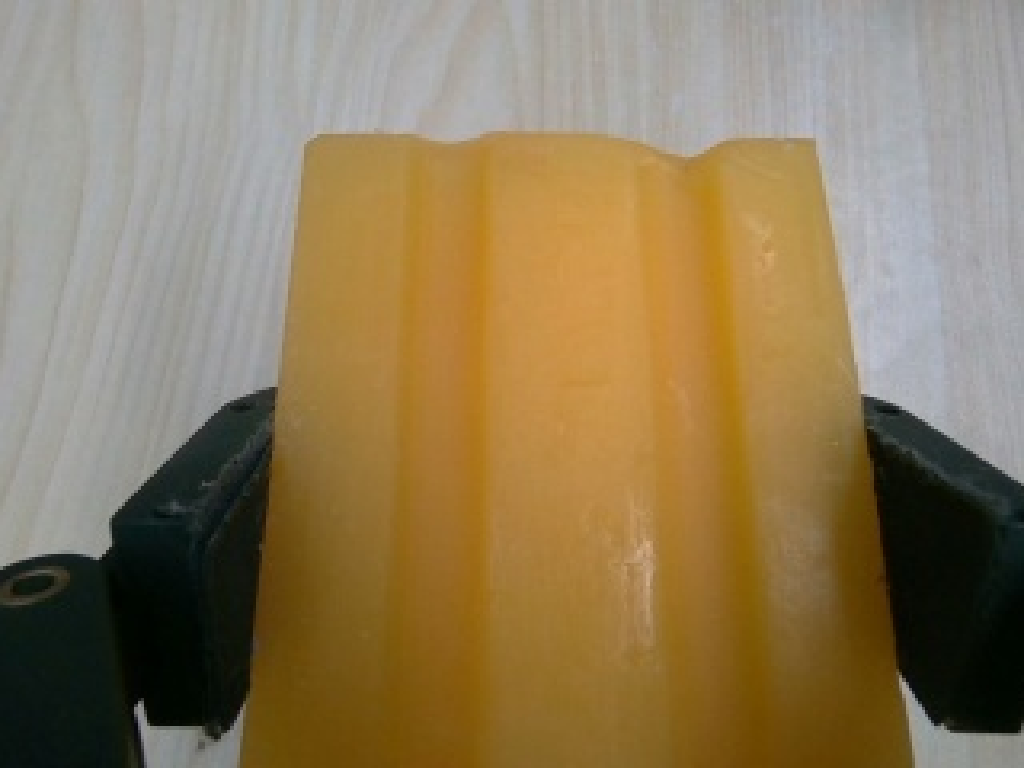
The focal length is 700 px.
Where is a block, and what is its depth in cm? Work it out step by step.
Position in the image: (568, 398)
Edges: (273, 451), (865, 451)
Size in the image = 865 - 273 = 592 px
Real size ≈ 6.6 cm
Distance = focal length · real size / size in the image = 700 · 6.6 / 592 = 7.8 cm
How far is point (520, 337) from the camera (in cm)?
8.0
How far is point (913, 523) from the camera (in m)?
0.074
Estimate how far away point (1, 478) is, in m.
0.191
